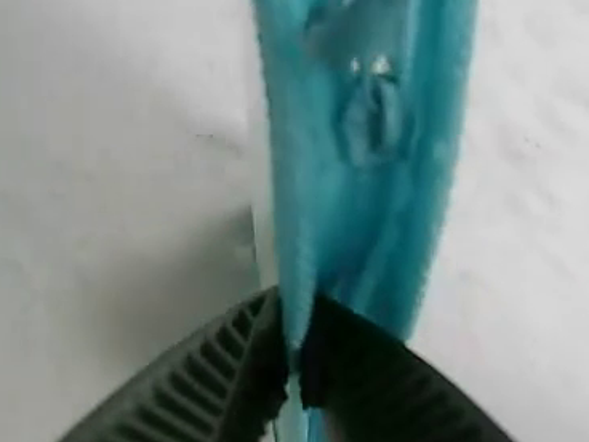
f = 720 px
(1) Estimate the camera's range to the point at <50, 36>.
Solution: 33.6 cm.
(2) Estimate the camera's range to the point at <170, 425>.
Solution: 10.0 cm.
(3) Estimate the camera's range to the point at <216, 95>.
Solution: 32.8 cm.
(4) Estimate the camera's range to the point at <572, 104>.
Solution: 32.3 cm.
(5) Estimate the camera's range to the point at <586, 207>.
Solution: 31.3 cm.
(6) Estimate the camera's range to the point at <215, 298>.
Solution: 30.8 cm.
